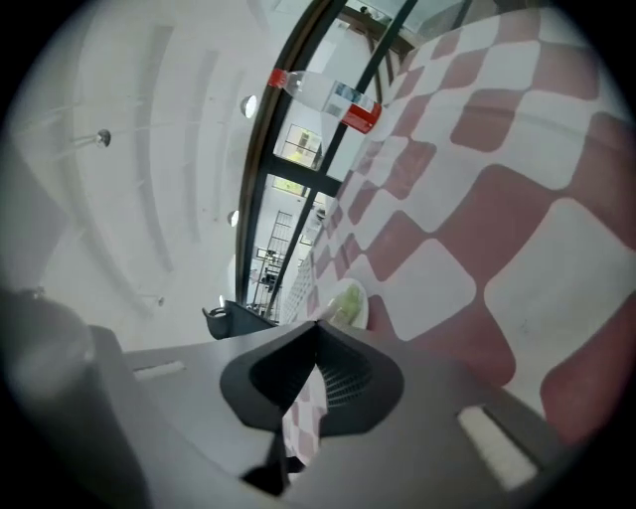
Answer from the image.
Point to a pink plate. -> Not in view
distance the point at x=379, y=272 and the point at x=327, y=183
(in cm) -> 40.3
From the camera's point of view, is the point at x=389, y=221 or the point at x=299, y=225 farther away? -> point at x=299, y=225
